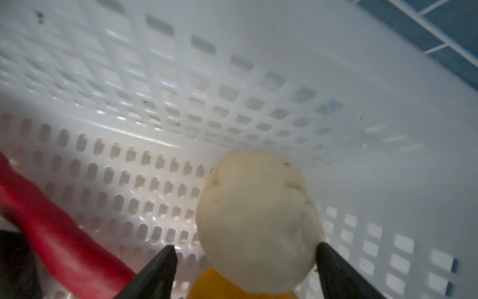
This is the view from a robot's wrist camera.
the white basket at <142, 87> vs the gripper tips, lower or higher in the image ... higher
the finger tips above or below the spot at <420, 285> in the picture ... above
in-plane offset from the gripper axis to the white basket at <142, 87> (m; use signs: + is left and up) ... +0.039, +0.080
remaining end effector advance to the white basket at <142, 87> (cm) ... 0.9
